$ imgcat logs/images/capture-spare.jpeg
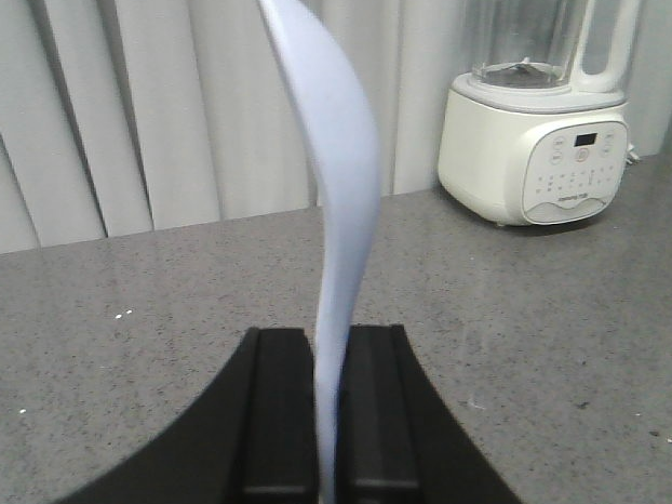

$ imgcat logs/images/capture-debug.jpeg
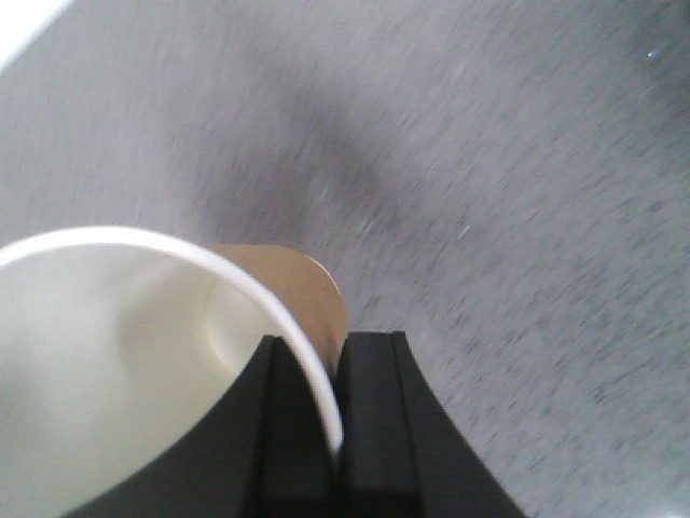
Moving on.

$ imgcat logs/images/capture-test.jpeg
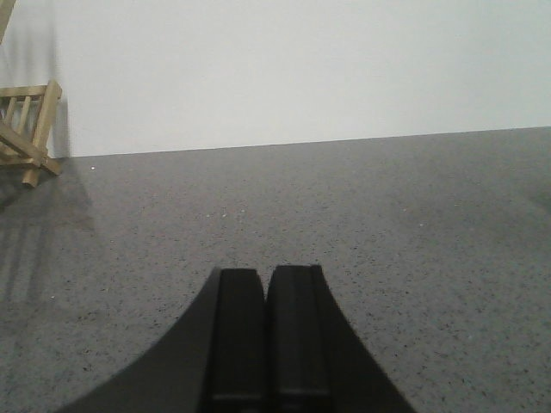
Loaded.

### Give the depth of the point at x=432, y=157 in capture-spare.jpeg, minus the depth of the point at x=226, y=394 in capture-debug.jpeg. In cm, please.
72.3 cm

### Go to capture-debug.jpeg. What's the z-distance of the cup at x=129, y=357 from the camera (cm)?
16.4 cm

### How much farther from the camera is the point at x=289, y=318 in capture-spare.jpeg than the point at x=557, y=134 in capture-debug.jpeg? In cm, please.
26.5 cm

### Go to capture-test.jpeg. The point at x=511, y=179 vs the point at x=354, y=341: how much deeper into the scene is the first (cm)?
41.3 cm

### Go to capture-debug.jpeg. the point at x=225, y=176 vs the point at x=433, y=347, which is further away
The point at x=225, y=176

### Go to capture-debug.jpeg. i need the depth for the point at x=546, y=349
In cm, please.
29.2 cm

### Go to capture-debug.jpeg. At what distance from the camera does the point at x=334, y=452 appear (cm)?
7.9 cm

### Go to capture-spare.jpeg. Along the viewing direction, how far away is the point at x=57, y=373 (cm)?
51.1 cm

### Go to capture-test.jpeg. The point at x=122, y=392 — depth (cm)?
6.5 cm

